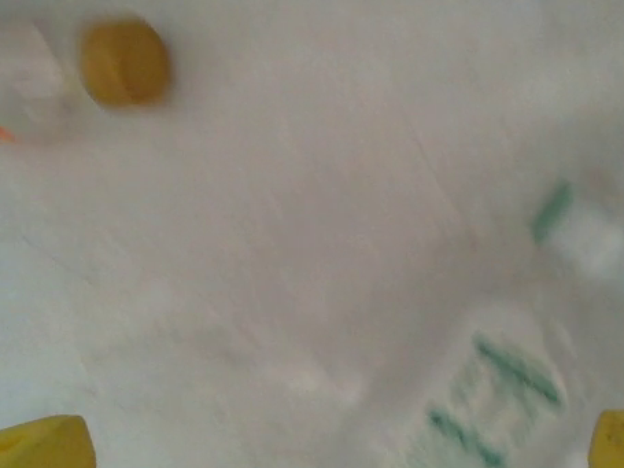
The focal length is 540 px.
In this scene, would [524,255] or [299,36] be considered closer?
[524,255]

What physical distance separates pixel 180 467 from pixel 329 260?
0.152 metres

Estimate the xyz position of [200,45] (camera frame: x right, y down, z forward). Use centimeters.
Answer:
(-5.1, -8.7, 25.1)

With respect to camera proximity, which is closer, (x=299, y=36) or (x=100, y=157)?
(x=299, y=36)

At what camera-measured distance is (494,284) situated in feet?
0.686

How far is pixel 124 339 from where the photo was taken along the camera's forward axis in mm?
299

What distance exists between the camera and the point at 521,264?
0.667 ft

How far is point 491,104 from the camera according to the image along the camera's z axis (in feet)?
0.657

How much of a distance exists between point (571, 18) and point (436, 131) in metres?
0.060

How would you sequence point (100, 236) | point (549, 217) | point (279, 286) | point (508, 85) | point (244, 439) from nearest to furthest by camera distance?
point (549, 217), point (508, 85), point (279, 286), point (244, 439), point (100, 236)

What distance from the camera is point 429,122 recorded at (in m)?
0.211

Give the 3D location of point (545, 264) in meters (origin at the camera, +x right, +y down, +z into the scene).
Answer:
(0.088, 0.011, 0.200)

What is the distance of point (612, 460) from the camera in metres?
0.085

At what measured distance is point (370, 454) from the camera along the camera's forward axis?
0.562 feet

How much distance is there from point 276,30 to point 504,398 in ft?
0.568

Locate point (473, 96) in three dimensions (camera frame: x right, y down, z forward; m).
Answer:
(0.062, -0.052, 0.203)

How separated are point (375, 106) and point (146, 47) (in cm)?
10.4

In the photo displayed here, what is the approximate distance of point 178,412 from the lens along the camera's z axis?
0.290 metres

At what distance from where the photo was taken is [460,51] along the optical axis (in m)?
0.203

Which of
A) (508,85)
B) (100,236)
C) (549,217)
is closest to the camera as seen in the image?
(549,217)

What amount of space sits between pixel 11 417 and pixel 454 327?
11.73 inches

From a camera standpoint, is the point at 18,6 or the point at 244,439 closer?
the point at 244,439

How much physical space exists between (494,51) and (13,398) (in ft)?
1.139
